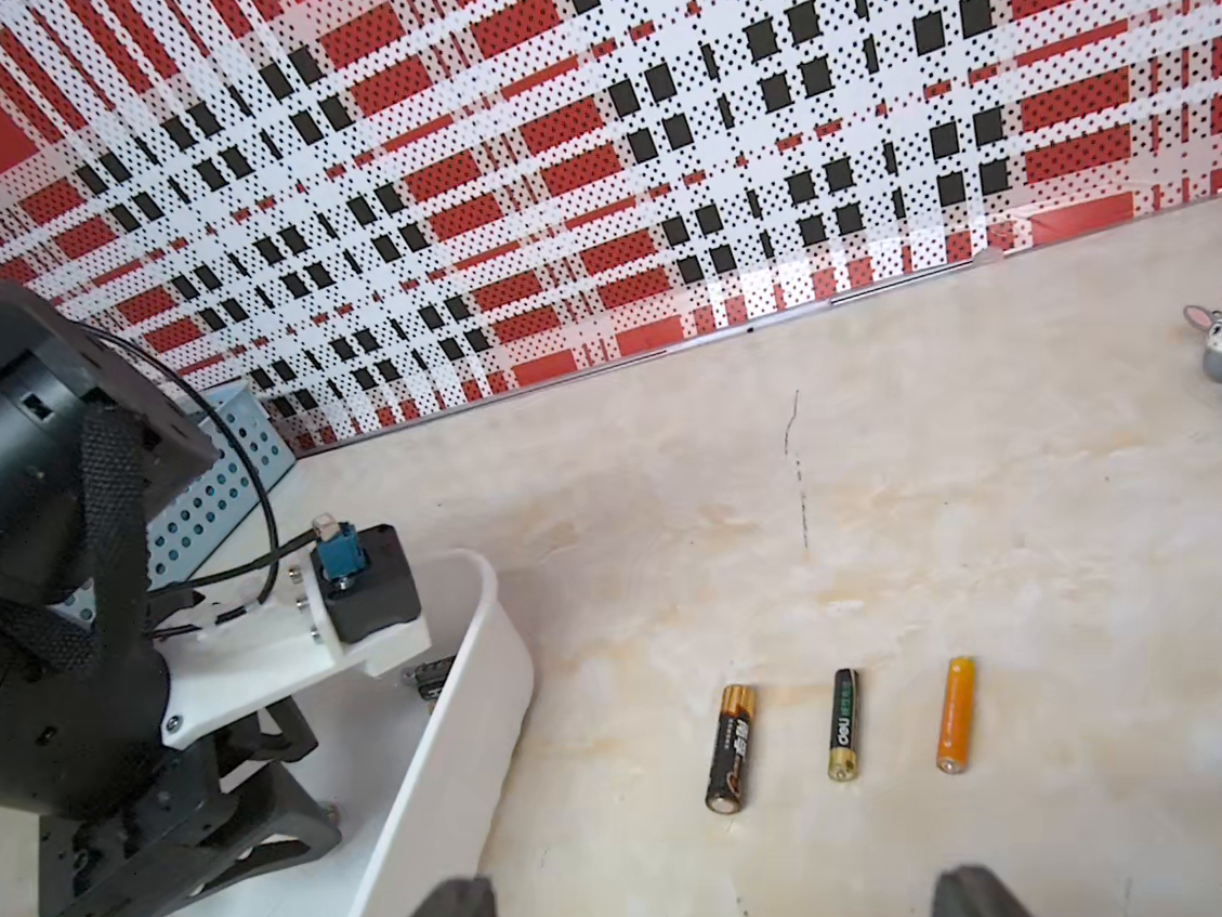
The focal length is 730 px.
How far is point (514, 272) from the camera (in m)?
0.654
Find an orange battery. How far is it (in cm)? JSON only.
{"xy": [954, 739], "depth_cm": 26.6}
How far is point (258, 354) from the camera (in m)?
0.746
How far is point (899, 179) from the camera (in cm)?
55.7
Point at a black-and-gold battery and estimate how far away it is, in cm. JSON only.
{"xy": [737, 704], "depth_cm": 30.8}
